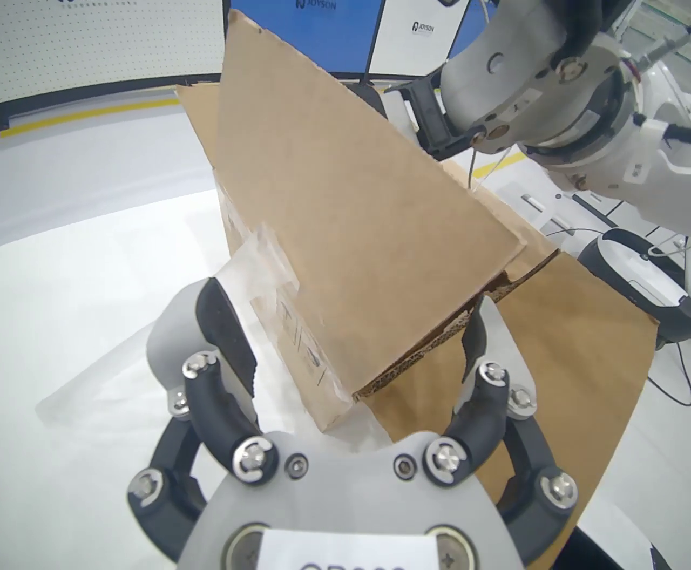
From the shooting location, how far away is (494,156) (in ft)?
8.288

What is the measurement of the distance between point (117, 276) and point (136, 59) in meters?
2.146

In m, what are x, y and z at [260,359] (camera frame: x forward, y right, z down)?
(0.303, -0.109, 0.089)

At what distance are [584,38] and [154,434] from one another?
402mm

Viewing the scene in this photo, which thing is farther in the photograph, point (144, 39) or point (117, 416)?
point (144, 39)

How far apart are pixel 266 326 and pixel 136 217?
0.923 ft

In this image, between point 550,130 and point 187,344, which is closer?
point 187,344

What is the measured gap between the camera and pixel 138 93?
166.3 centimetres

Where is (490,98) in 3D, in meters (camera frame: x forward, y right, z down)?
(0.111, 0.062, -0.084)

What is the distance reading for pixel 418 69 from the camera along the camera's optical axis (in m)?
3.066

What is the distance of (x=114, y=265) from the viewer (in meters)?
0.324

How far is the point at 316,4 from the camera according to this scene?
6.228ft

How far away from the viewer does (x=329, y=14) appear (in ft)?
6.631

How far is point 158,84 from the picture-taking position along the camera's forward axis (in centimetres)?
166.7

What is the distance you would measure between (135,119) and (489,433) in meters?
2.271

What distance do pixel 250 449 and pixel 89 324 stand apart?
1.150 feet

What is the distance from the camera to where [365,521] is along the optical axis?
5.4cm

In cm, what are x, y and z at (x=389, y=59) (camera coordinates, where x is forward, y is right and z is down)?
(271.1, 40.3, -247.2)

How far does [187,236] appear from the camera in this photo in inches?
14.87

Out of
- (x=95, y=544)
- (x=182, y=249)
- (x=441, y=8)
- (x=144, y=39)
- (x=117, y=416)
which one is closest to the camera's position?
(x=95, y=544)

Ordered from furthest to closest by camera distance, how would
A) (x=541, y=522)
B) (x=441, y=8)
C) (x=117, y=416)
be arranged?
(x=441, y=8) → (x=117, y=416) → (x=541, y=522)

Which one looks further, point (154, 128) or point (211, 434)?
point (154, 128)

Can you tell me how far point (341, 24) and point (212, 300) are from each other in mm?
3089
